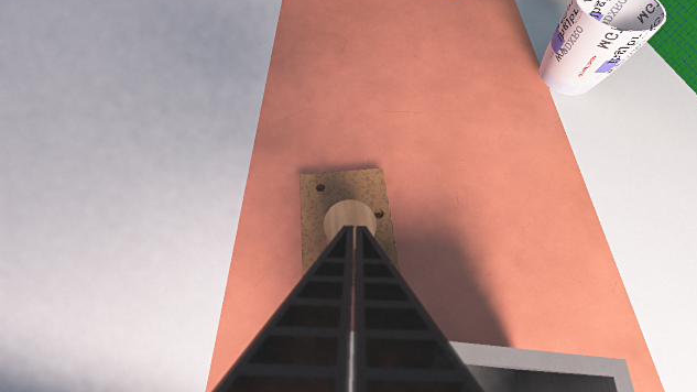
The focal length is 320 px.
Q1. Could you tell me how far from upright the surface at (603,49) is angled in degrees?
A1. about 3 deg

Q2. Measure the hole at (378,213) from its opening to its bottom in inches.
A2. about 0.3 inches

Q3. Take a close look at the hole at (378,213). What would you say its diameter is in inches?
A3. about 0.3 inches

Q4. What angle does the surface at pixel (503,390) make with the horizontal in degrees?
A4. about 0 deg

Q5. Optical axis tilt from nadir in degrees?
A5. about 26 deg

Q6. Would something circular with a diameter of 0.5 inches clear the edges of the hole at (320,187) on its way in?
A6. no

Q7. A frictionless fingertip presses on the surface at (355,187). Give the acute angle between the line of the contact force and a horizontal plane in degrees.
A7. about 90 deg

